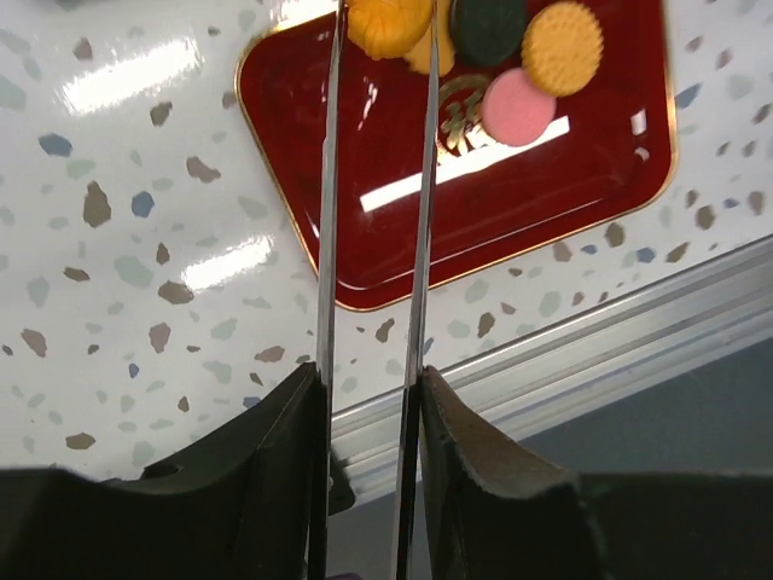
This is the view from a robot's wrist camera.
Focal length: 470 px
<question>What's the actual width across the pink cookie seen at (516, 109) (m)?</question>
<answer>roughly 0.043 m</answer>
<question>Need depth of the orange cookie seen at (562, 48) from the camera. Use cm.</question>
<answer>roughly 26.1 cm</answer>
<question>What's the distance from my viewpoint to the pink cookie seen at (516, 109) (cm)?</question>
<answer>roughly 27.7 cm</answer>
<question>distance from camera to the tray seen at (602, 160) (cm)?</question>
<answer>roughly 30.7 cm</answer>
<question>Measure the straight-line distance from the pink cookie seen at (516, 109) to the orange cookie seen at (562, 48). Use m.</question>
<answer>roughly 0.039 m</answer>
